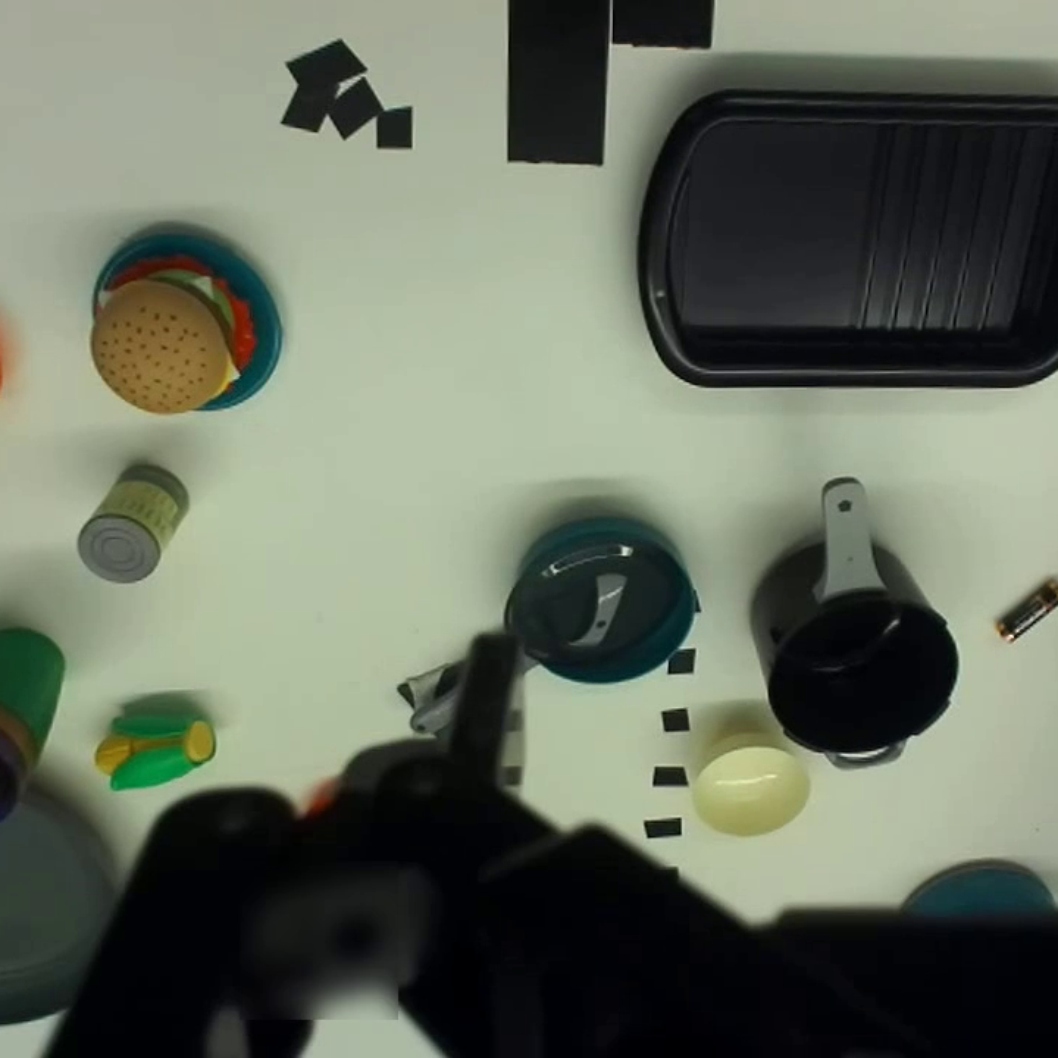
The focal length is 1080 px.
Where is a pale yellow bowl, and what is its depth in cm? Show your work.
Pixel: (754, 783)
Endpoints: (694, 784), (808, 784)
Size in the image = 808 − 694 = 114 px
Real size ≈ 8.0 cm
Depth = focal length × real size / size in the image = 1080 × 8.0 / 114 = 75.8 cm
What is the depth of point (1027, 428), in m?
0.651
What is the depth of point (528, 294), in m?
0.592
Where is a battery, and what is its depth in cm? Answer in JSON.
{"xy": [1048, 597], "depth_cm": 70.3}
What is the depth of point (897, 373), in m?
0.609
